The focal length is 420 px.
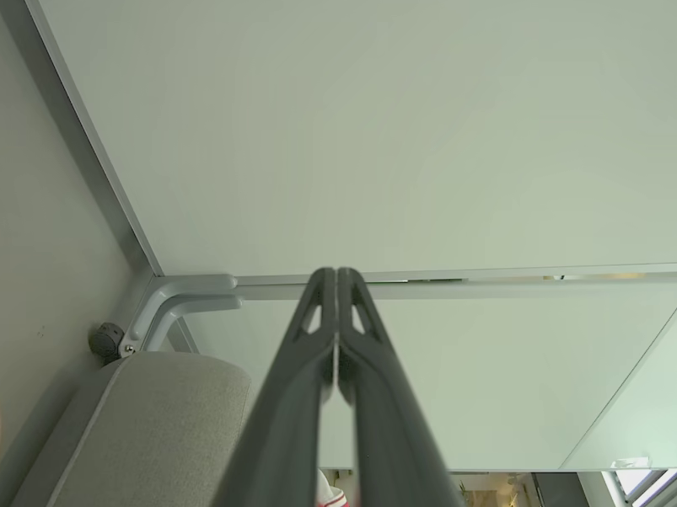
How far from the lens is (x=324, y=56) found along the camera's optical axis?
59.4cm

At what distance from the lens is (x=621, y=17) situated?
0.56 m

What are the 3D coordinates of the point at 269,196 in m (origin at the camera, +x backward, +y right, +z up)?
(-0.749, -0.125, 0.103)

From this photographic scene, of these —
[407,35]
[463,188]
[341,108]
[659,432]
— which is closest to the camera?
[407,35]

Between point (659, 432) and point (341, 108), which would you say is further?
point (659, 432)

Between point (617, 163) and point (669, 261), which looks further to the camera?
point (669, 261)

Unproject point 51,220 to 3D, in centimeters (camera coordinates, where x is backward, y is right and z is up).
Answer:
(-65.8, -47.3, 5.5)

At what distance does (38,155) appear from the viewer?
2.082 feet

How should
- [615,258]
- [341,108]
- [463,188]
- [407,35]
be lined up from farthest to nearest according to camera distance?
[615,258], [463,188], [341,108], [407,35]

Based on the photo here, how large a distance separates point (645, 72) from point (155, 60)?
711 mm

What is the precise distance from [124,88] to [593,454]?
1671 millimetres

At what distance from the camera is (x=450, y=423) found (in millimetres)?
1255

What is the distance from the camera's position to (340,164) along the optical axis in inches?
27.87

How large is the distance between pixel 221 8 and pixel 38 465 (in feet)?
2.30

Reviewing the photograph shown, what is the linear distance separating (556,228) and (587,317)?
0.29m

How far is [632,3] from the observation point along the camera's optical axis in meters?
0.55

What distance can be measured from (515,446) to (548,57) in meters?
1.22

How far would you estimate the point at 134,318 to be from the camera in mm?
835

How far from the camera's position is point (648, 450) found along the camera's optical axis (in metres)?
1.35

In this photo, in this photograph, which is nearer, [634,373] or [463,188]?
[463,188]

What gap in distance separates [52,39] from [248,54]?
11.23 inches

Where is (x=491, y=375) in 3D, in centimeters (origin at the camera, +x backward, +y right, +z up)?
(-109.6, 40.1, -32.1)

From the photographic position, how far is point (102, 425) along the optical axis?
590mm
